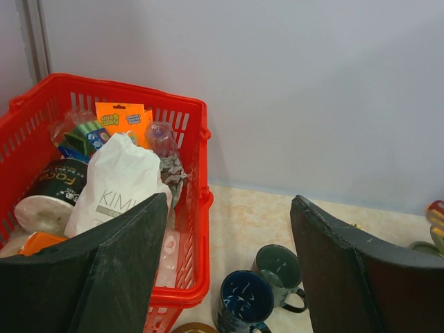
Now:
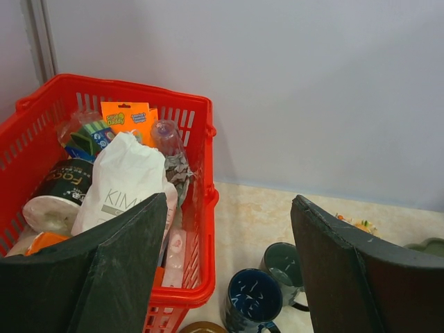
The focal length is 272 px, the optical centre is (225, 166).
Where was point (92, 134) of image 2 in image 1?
[86, 135]
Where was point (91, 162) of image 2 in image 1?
[85, 163]
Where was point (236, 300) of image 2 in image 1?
[228, 301]
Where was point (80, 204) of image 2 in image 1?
[73, 204]
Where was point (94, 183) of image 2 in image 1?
[89, 183]
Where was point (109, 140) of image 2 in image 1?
[103, 141]
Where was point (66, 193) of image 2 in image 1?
[59, 193]
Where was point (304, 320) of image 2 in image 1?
[294, 321]
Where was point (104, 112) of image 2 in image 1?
[98, 113]
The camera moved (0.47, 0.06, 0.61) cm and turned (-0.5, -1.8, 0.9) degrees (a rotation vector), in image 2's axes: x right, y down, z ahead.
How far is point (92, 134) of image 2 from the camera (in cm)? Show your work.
Match in image 1: (86, 135)
Lens distortion: small
Corrected for the turn = (86, 135) rotated by (0.5, 1.8, -0.9) degrees = (96, 135)
Parallax in x = 96 - 92 = 4 px, too small to triangulate
Estimated depth ≈ 49.4 cm
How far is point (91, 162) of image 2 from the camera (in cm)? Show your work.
Match in image 1: (85, 163)
Lens distortion: small
Corrected for the turn = (85, 163) rotated by (0.5, 1.8, -0.9) degrees = (96, 163)
Parallax in x = 96 - 91 = 5 px, too small to triangulate
Estimated depth ≈ 48.4 cm
